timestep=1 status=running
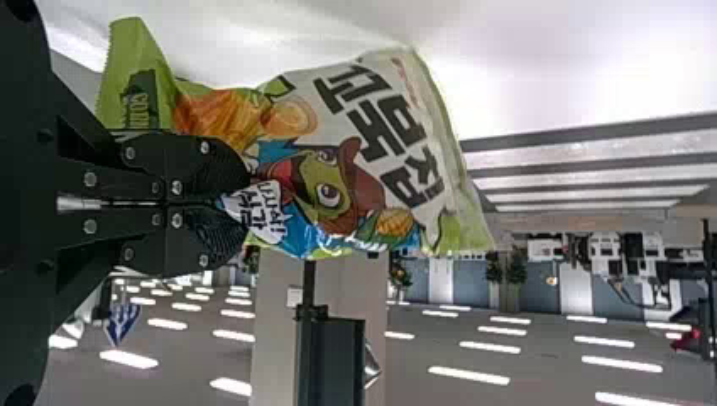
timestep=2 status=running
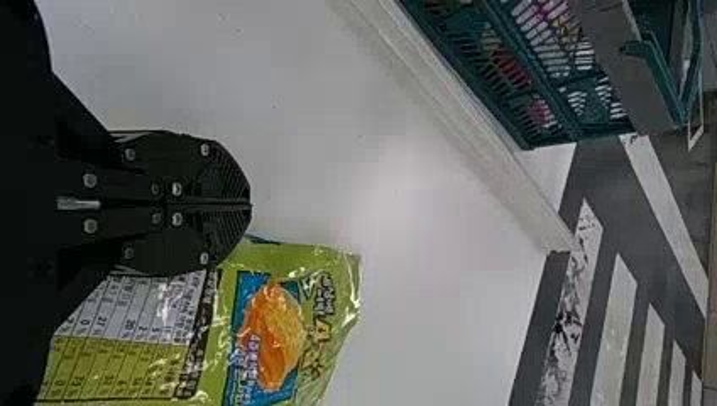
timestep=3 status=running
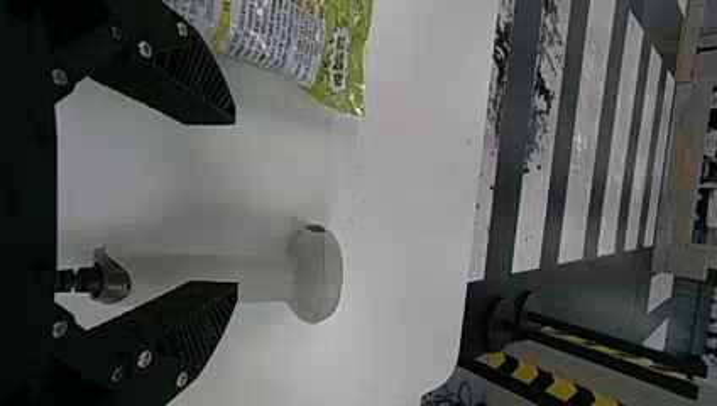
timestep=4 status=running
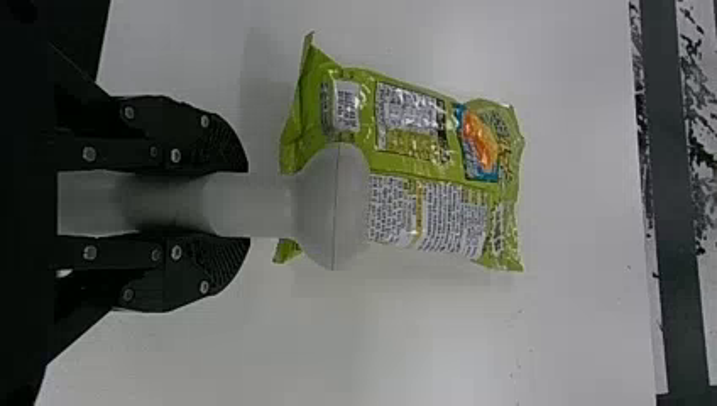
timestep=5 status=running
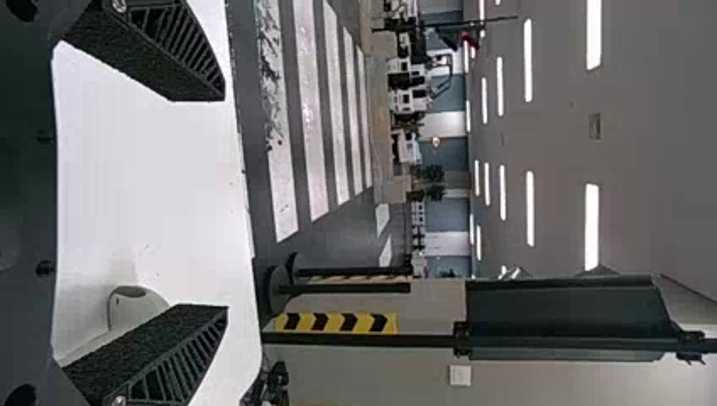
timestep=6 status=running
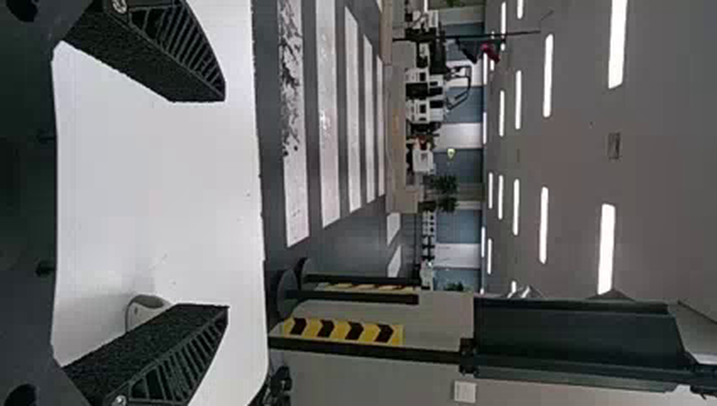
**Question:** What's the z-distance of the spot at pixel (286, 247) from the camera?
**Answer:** About 2.49 metres

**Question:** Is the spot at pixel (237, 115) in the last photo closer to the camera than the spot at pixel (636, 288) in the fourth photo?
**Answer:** No

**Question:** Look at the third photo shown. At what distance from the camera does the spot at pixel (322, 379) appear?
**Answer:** About 0.35 metres

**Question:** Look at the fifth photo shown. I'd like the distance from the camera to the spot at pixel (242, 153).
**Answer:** About 2.08 metres

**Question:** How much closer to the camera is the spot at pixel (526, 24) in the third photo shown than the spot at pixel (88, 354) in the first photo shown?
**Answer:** 4.05 metres

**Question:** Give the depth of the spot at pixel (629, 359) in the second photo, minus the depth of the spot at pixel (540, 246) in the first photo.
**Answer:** -5.30 metres

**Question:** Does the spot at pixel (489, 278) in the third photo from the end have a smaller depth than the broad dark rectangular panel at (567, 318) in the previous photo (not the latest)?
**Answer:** Yes

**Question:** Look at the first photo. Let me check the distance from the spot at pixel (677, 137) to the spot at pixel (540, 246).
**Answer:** About 6.19 metres

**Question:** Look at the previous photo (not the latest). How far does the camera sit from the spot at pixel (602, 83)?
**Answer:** About 3.46 metres

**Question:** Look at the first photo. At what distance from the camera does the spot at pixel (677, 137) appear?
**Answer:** About 2.47 metres

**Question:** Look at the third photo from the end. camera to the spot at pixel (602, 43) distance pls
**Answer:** About 0.49 metres

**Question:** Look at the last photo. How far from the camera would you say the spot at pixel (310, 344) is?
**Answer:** About 1.53 metres

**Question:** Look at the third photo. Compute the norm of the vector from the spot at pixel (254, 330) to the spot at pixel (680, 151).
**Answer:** About 6.85 metres

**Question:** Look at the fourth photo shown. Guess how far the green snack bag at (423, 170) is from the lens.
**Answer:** About 0.28 metres

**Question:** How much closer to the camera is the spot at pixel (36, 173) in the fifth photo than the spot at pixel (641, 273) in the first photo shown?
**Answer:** 7.90 metres

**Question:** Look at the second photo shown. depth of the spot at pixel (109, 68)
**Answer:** About 0.20 metres

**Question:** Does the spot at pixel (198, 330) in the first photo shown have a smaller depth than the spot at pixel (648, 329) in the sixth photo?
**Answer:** No

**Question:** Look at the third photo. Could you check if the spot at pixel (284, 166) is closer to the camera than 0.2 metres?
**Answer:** No

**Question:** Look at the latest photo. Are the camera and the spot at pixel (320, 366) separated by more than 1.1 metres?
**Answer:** Yes

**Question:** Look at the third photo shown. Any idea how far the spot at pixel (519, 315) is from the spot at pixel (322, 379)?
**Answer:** About 2.31 metres

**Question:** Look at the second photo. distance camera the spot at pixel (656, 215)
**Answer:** About 3.55 metres

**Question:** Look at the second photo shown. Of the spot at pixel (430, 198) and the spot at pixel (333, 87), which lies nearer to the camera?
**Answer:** The spot at pixel (333, 87)

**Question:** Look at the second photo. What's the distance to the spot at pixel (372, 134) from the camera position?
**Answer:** About 0.31 metres

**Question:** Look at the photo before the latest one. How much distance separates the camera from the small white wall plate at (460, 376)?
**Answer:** About 2.22 metres

